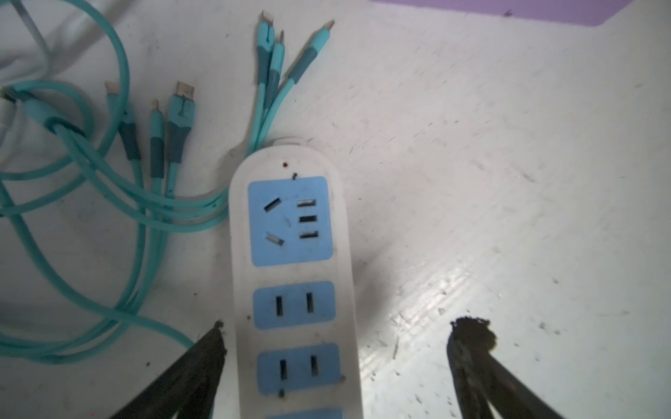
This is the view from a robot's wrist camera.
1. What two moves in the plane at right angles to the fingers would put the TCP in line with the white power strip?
Needs 1.7 centimetres to the left and 1.8 centimetres up to point at the white power strip.
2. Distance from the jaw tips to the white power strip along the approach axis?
The white power strip: 1.5 centimetres.
